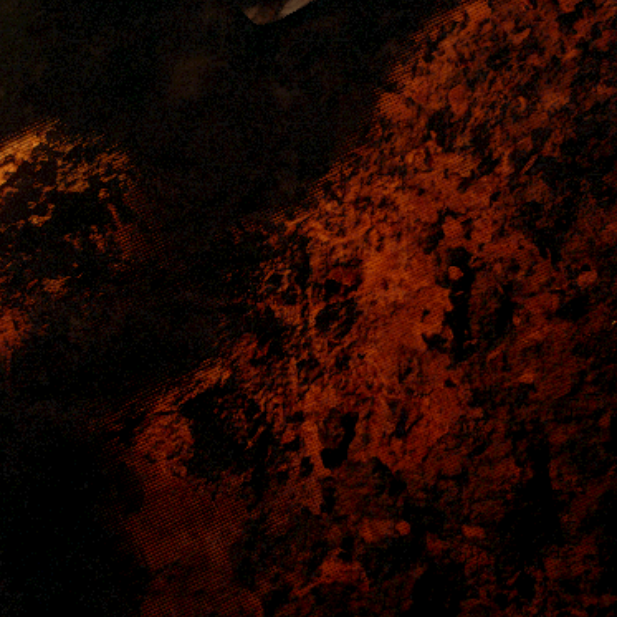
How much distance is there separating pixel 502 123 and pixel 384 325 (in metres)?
0.54

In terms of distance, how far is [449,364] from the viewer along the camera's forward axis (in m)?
1.21

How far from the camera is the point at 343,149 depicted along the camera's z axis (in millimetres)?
1404

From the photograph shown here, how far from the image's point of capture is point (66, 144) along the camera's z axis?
1470mm

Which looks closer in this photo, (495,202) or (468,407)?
(468,407)

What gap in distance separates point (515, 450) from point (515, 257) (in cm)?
40

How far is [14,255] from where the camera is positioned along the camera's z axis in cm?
140

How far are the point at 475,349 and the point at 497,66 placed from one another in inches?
26.3

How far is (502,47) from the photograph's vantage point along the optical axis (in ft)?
4.22

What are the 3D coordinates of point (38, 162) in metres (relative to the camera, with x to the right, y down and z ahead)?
(-0.81, -0.44, 1.47)

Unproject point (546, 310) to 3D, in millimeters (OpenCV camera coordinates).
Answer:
(479, -4, 1171)

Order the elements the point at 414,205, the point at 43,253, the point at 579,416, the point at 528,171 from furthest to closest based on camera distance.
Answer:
the point at 43,253, the point at 414,205, the point at 528,171, the point at 579,416

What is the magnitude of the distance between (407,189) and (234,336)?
56 centimetres

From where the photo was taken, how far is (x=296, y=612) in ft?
3.84

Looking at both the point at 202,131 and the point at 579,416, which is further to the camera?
the point at 202,131

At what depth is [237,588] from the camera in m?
1.24

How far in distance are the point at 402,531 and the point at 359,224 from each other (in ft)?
2.28

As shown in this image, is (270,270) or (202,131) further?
(202,131)

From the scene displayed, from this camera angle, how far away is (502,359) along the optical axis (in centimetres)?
119

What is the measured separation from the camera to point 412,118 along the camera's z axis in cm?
134

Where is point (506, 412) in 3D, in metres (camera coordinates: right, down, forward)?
(0.39, 0.20, 1.15)

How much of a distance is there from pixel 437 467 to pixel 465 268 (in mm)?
431

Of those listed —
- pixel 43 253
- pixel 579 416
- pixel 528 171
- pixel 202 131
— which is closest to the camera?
pixel 579 416
